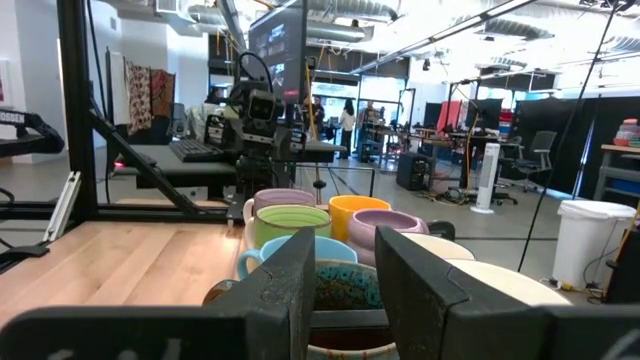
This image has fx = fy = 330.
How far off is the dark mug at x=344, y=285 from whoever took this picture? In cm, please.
24.1 centimetres
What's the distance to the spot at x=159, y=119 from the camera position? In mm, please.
5525 millimetres
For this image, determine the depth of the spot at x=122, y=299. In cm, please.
43.7 centimetres
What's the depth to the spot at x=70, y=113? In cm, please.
63.2 centimetres
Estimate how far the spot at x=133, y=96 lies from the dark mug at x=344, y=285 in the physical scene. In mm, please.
5548 millimetres
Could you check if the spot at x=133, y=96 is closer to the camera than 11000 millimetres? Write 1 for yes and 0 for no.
1
